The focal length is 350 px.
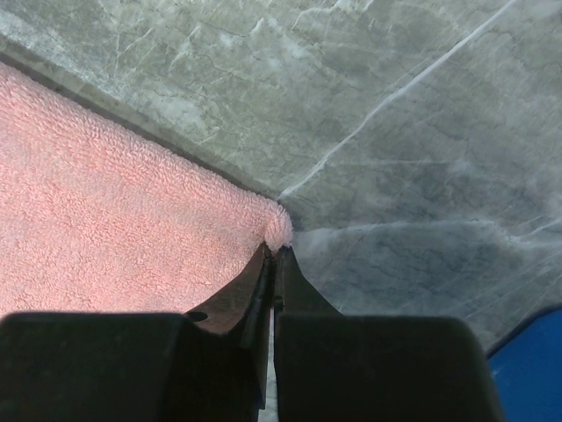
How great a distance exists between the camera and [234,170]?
135 millimetres

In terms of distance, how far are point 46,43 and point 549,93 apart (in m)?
0.18

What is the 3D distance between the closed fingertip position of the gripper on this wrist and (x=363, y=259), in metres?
0.04

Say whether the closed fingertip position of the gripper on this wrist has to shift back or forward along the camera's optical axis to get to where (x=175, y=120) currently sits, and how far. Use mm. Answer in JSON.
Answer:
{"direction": "back", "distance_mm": 24}

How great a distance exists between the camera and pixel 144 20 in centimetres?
11.0

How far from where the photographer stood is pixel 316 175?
5.47 inches

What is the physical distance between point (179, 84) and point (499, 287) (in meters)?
0.18

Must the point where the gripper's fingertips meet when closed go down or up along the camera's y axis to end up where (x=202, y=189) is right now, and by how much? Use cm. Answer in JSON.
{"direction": "up", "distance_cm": 2.6}

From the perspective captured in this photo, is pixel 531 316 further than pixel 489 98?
Yes

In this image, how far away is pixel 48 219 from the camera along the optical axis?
0.455ft

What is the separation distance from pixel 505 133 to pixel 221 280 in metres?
0.14

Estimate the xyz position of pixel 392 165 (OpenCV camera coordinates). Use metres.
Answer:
(0.042, -0.018, 0.140)

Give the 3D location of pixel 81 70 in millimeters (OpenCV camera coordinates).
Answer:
(-70, -47, 115)

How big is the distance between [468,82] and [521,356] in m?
0.14

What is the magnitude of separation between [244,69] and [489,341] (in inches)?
7.55

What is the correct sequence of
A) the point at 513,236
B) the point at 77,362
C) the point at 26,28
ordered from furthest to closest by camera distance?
the point at 513,236
the point at 26,28
the point at 77,362

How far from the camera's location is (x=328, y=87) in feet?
0.41

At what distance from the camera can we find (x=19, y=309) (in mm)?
162

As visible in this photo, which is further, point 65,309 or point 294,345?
point 65,309

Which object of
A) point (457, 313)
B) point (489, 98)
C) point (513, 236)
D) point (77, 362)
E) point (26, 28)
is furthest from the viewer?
point (457, 313)

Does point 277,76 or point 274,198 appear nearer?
point 277,76

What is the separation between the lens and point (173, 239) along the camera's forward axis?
0.480 feet

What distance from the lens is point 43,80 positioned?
0.12 metres

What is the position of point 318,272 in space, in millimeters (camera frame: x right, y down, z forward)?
(14, 29, 161)

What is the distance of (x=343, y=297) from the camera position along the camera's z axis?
0.555ft

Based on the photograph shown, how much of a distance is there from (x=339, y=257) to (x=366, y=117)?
6.3cm

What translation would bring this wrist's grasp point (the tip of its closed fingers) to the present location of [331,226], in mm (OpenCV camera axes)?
(24, -11, 1)
